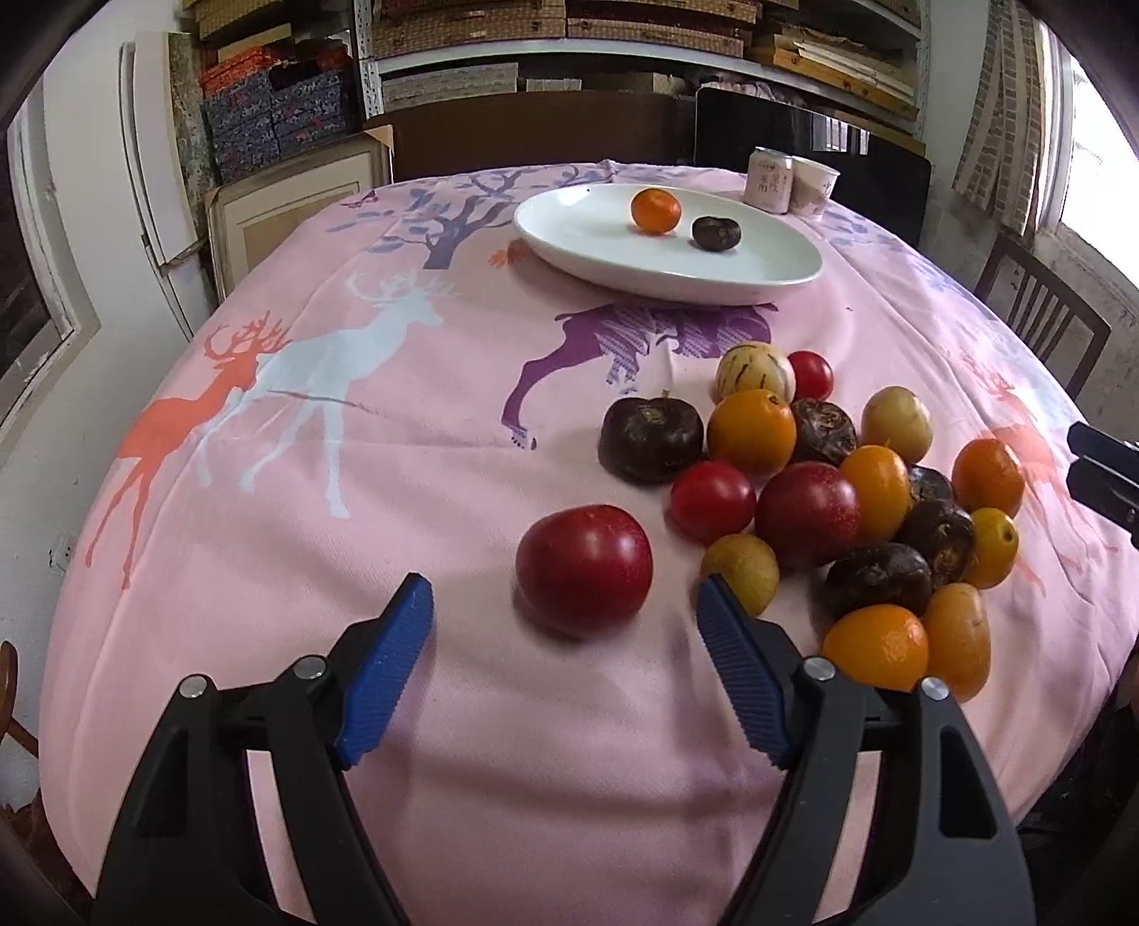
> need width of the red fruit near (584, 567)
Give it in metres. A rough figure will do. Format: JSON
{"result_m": 0.04}
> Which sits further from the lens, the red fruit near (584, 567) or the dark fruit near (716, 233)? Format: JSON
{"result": "dark fruit"}
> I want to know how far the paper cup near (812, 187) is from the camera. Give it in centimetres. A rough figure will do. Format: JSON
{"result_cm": 43}
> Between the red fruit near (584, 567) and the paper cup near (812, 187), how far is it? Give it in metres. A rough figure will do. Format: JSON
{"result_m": 0.62}
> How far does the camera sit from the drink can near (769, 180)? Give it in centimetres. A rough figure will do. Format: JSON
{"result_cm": 44}
